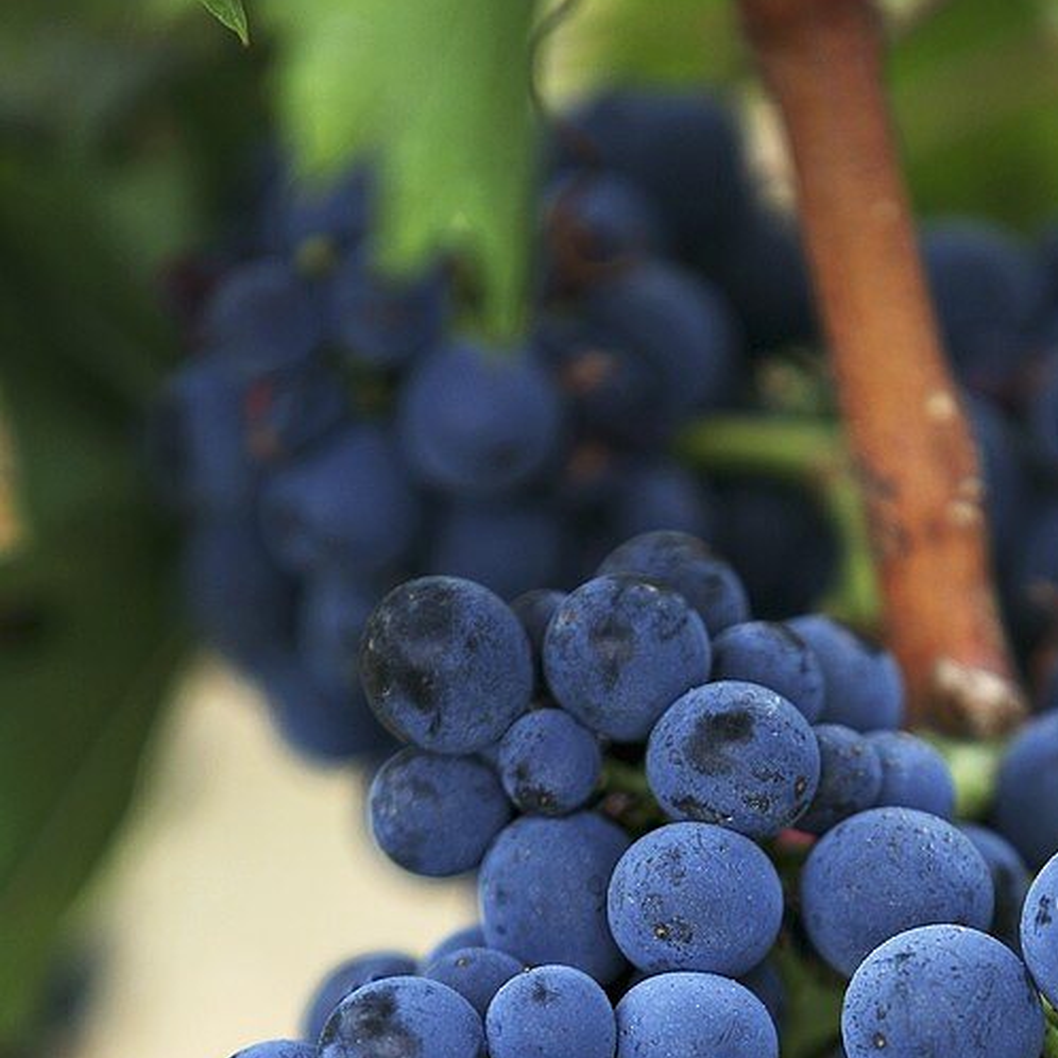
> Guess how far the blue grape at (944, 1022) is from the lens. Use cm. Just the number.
21.5
